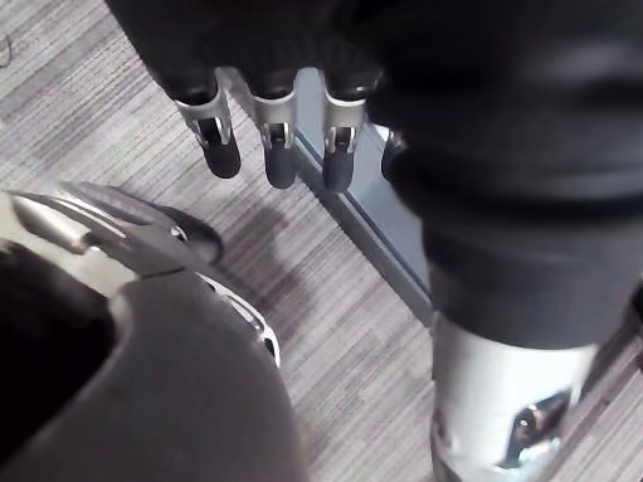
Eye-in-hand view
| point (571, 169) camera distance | 56 mm |
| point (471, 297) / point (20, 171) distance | 632 mm |
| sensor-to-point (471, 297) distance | 78 mm |
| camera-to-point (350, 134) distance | 157 mm |
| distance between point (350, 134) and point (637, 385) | 969 mm |
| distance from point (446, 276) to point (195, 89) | 93 mm |
